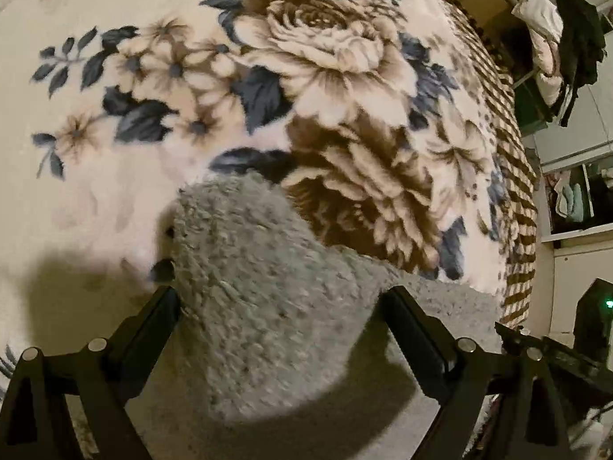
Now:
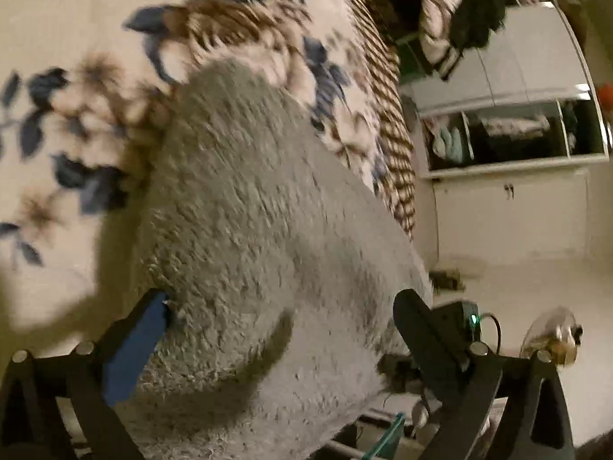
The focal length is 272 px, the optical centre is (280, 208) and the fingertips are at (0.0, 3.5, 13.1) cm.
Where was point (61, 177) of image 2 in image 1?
[108, 105]
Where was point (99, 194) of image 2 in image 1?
[139, 124]
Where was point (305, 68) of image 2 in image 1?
[402, 59]
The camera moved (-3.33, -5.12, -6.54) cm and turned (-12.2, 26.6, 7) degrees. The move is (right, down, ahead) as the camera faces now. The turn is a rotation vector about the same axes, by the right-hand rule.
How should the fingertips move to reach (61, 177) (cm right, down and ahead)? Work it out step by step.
In image 1: (108, 105)
Lens distortion: too large to triangulate
Depth ≈ 12.4 cm
Right of the camera ≈ -13.2 cm
Down from the camera ≈ -1.9 cm
From the fingertips = (right, down, depth) - fingertips = (-13.2, -1.9, 12.4) - (0.0, 3.5, 13.1) = (-13.2, -5.4, -0.7) cm
Between the fingers? no
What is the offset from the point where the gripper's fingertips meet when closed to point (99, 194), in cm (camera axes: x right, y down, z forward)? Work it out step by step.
In image 1: (139, 124)
Lens distortion: noticeable, but triangulation still works here
Without the rotation = (139, 124) rotated by (12.2, -26.6, -7) degrees = (-161, 25)
Disparity in x = -161 - 99 = -260 px
Pixels from centre = -161 - 280 = -441 px
Depth = (focal length · move right - pixels from centre · move ahead) / disparity = (272 · (-3.33) - (-441) · (-6.54)) / (-260) = (-905.76 - 2884.14) / (-260) = -3789.9 / (-260) = 14.6 cm
Right of the camera ≈ -11.5 cm
Down from the camera ≈ -0.9 cm
From the fingertips = (right, down, depth) - fingertips = (-11.5, -0.9, 14.6) - (0.0, 3.5, 13.1) = (-11.5, -4.4, 1.5) cm
Between the fingers? no
